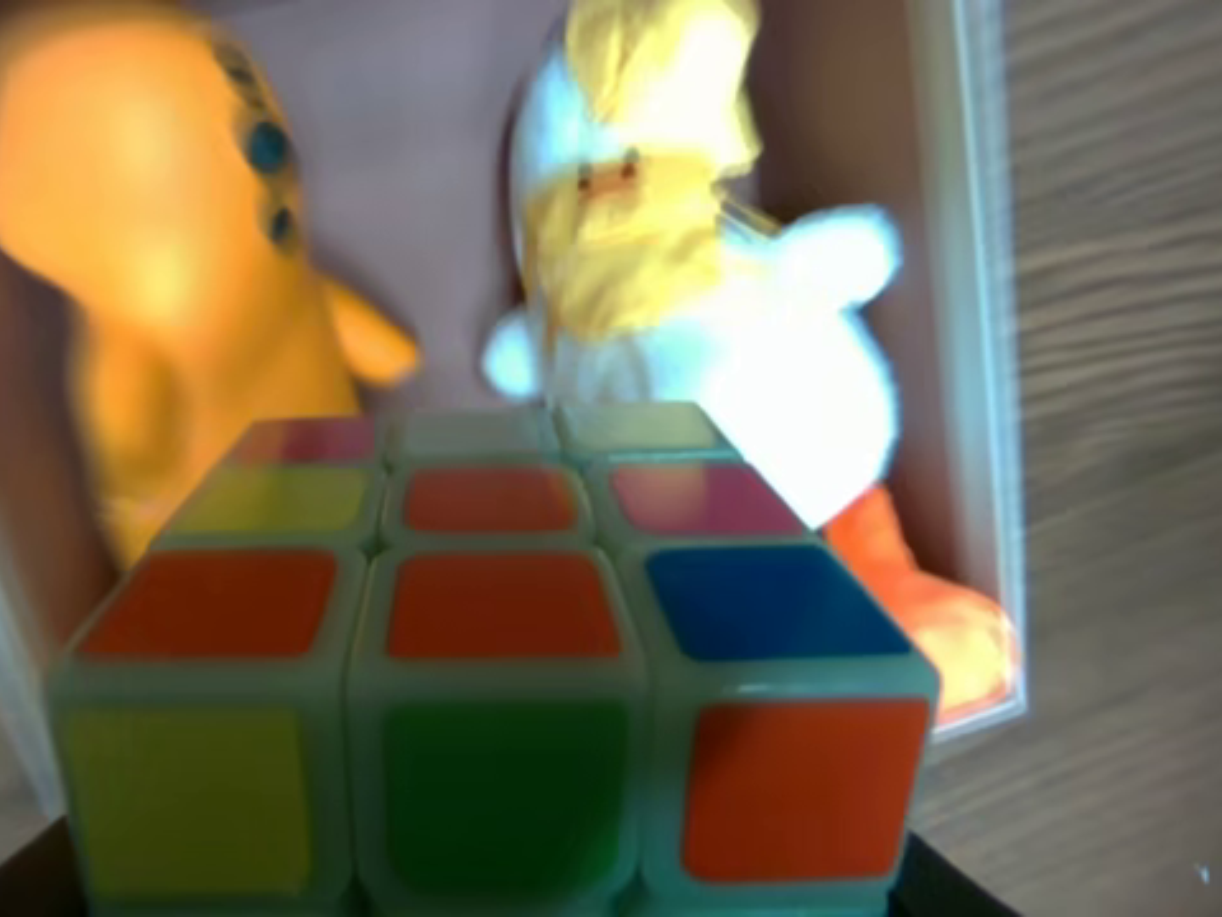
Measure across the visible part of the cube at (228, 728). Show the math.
Physical size ≈ 2.0 cm
Endpoints: (54, 728), (342, 728)
Apparent size = 342 - 54 = 288 px
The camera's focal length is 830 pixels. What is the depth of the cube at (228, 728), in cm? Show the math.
Depth = focal length · physical size / apparent size = 830 · 2.0 / 288 = 5.8 cm
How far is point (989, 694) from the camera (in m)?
0.172
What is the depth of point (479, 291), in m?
0.227
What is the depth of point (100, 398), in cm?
16.0
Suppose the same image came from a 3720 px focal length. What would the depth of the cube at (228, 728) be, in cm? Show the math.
Depth = focal length · physical size / apparent size = 3720 · 2.0 / 288 = 25.8 cm
